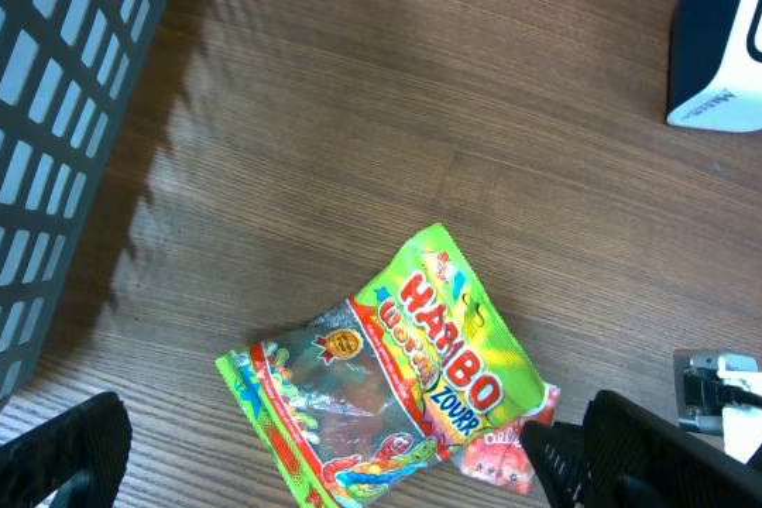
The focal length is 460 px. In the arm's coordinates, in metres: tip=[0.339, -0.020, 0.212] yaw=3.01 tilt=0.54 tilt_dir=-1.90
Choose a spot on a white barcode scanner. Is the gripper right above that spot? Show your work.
White barcode scanner: pixel (740, 55)
Spot straight below the gripper: (320, 330)
Error right in the picture ≈ 0.270 m
Error up in the picture ≈ 0.182 m
Picture right, in the arm's axes = (cos(yaw), sin(yaw)) = (cos(3.01), sin(3.01)) = (-0.991, 0.131)
Picture up, in the arm's axes = (-sin(yaw), cos(yaw)) = (-0.131, -0.991)
Move = error right × picture right + error up × picture up = 0.270 × (-0.991, 0.131) + 0.182 × (-0.131, -0.991) = (-0.291, -0.145) m
Target = tip + move = (0.339, -0.020) + (-0.291, -0.145) = (0.048, -0.165) m
Distance to move = √((-0.291)² + (-0.145)²) = 0.325 m
Lined up (within 0.02 m)? 0.325 ≥ 0.02, so no
